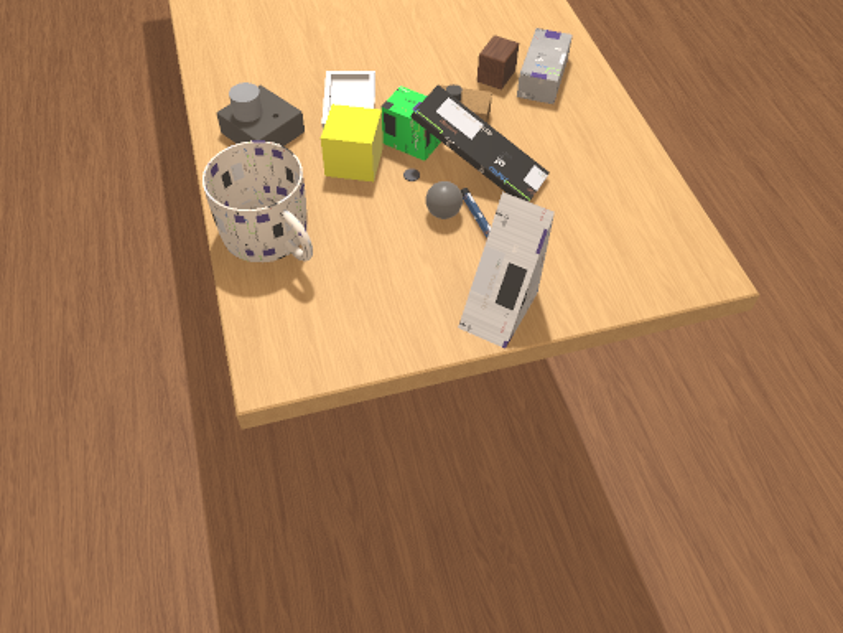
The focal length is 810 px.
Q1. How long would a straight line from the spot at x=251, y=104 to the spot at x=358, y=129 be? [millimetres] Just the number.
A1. 129

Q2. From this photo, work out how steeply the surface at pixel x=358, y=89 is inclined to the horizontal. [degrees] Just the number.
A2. 0

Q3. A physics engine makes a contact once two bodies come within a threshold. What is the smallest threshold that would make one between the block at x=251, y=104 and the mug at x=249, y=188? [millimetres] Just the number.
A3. 58

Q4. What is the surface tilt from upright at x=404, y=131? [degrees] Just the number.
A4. 0

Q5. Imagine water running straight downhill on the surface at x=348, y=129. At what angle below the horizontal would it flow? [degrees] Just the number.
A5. 0

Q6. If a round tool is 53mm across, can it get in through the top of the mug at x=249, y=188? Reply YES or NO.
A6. YES.

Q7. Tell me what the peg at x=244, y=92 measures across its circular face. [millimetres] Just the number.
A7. 34

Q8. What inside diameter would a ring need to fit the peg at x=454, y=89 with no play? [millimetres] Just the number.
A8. 19

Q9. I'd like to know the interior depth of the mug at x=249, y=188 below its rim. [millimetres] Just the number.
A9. 78

